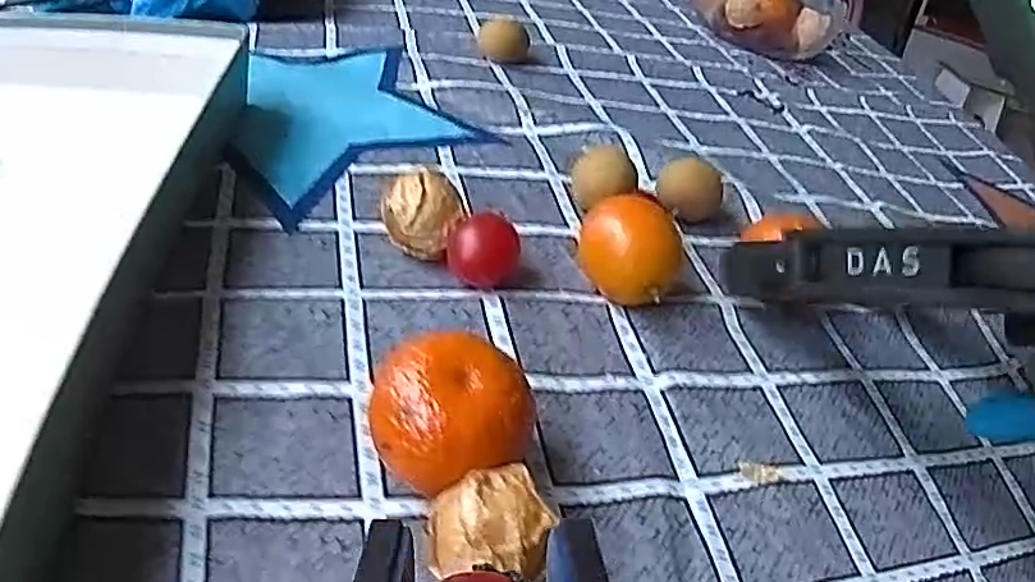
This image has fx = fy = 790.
**How much jaw opening does the mandarin at (448, 406) require? No need to be exact.**
about 4 cm

**In this picture, how far from the camera is the mandarin at (448, 406)? No need to be exact.**
about 17 cm

**Judging from the image, how far is the small red tomato at (484, 251) from the mandarin at (448, 406)? No need to be exact.**
about 8 cm

